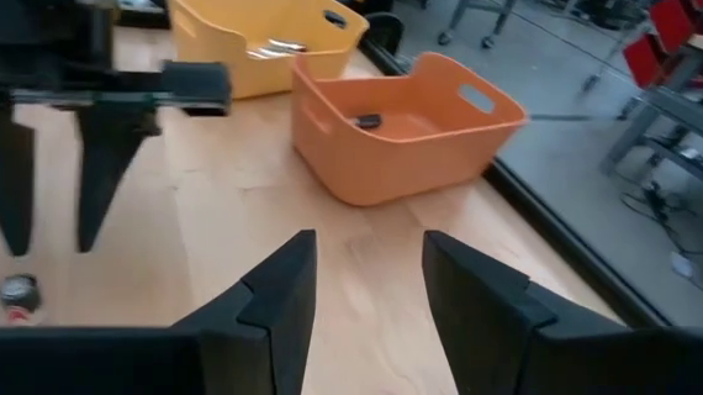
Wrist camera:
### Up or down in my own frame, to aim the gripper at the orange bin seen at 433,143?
To aim directly at the orange bin seen at 433,143, the end effector must shift, in its own frame, down.

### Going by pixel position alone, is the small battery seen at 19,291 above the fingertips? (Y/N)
N.

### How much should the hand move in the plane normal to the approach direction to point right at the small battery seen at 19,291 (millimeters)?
It's 143 mm to the left and 49 mm down.

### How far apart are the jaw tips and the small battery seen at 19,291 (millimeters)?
Distance is 157 mm.

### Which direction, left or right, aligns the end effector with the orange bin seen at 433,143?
right

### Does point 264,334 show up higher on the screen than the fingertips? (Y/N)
N.

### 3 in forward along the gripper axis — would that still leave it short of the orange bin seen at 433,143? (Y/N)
Y

